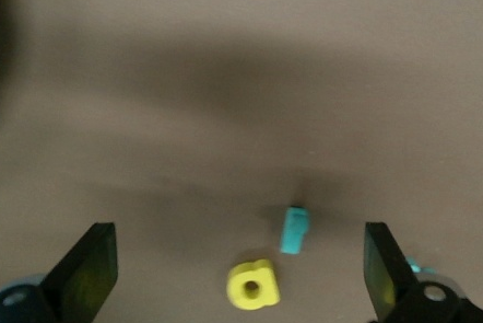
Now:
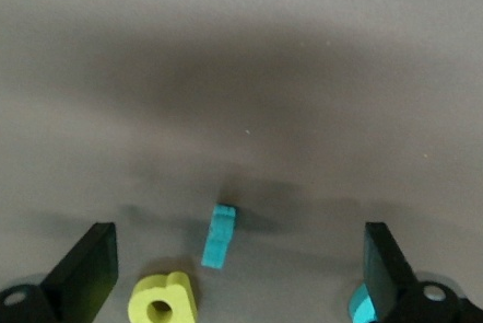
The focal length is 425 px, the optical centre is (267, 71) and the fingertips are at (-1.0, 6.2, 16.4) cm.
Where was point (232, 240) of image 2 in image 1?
[306, 232]
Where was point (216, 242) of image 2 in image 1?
[293, 234]
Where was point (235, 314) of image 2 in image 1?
[311, 289]
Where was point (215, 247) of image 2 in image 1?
[292, 238]
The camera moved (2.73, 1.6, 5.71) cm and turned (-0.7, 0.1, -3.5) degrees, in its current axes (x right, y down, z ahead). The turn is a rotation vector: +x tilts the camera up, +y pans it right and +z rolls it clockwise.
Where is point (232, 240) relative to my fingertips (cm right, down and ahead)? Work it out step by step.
Same point in image 1: (306, 232)
Lens distortion: small
Corrected for the turn = (306, 232) rotated by (0.7, -0.1, 3.5) degrees = (295, 228)
Parallax in x = 295 − 232 = 63 px
Pixels from centre = 295 − 267 = 28 px
Depth = (focal length × move right − pixels from centre × move ahead) / parallax = (425 × 2.73 − 28 × 5.71) / 63 = (1160.25 − 159.88) / 63 = 1000.37 / 63 = 15.9 cm
Right of the camera = (x − centre x) × depth / focal length = (232 − 267) × 15.9 / 425 = -1.3 cm
Down from the camera = (y − centre y) × depth / focal length = (240 − 71) × 15.9 / 425 = 6.3 cm
From the fingertips = (right, down, depth) − fingertips = (-1.3, 6.3, 15.9) − (-1.0, 6.2, 16.4) = (-0.3, 0.1, -0.5) cm
Between the fingers? yes
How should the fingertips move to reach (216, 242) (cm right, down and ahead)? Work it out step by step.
Same point in image 1: (293, 234)
Lens distortion: small
Corrected for the turn = (293, 234) rotated by (0.7, -0.1, 3.5) degrees = (282, 229)
Parallax in x = 282 − 216 = 66 px
Pixels from centre = 282 − 267 = 15 px
Depth = (focal length × move right − pixels from centre × move ahead) / parallax = (425 × 2.73 − 15 × 5.71) / 66 = (1160.25 − 85.65) / 66 = 1074.6 / 66 = 16.3 cm
Right of the camera = (x − centre x) × depth / focal length = (216 − 267) × 16.3 / 425 = -2.0 cm
Down from the camera = (y − centre y) × depth / focal length = (242 − 71) × 16.3 / 425 = 6.6 cm
From the fingertips = (right, down, depth) − fingertips = (-2.0, 6.6, 16.3) − (-1.0, 6.2, 16.4) = (-1.0, 0.4, -0.1) cm
Between the fingers? yes
